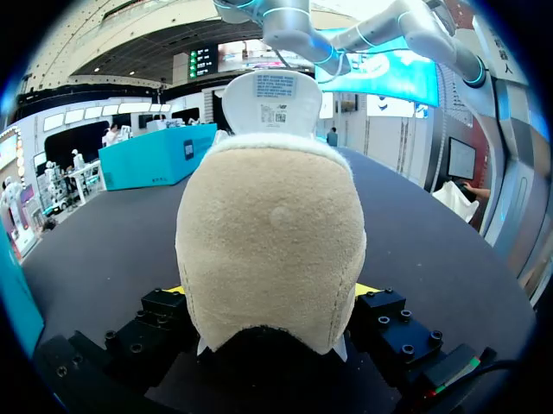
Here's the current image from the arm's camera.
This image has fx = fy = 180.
Measured from the camera, the closer of point (149, 202) and point (246, 103) is point (246, 103).
The camera is separated from point (362, 106) by 404.8 cm.
Seen from the camera, of point (423, 173) and point (159, 134) the further one is point (423, 173).
The actual distance between point (135, 221) and point (423, 173) is close to 215.3 cm.
Between point (159, 134) and point (386, 197), the distance is 51.1 cm.
The 3D distance between point (149, 202) and point (246, 103) comes to 31.3 cm.
The z-distance from the camera to point (386, 197) is 31.8 cm.
